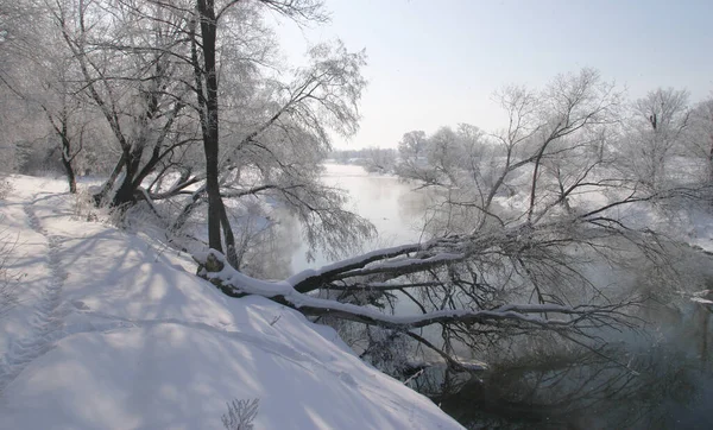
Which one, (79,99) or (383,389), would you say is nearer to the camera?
(383,389)

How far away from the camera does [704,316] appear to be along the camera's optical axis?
1095cm

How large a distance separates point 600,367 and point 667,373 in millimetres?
1221

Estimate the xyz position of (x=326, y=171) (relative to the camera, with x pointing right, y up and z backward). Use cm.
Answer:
(-86, 124, -1176)

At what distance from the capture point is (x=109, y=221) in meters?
9.77

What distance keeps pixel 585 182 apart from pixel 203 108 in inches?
407

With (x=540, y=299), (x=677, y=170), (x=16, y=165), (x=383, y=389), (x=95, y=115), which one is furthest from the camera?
(x=677, y=170)

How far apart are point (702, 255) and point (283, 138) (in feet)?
53.5

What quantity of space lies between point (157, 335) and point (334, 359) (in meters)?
2.06

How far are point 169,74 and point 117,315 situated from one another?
606 cm

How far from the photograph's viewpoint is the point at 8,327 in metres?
3.27

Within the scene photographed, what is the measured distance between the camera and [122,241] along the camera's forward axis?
7.43m

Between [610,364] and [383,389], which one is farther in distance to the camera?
[610,364]

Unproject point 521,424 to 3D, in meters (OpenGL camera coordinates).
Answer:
(2.61, -3.33, -6.55)

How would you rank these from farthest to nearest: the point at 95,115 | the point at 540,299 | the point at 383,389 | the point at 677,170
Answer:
the point at 677,170, the point at 95,115, the point at 540,299, the point at 383,389

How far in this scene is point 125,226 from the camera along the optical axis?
10.1m

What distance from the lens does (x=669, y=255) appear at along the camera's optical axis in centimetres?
941

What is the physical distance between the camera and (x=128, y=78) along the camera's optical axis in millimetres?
7098

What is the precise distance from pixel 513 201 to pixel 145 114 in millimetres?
13468

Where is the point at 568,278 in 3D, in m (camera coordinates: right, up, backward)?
(4.55, -1.36, -8.86)

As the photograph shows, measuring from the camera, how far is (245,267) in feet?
34.2

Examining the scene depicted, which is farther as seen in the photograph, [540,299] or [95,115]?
[95,115]

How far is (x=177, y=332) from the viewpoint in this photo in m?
3.77
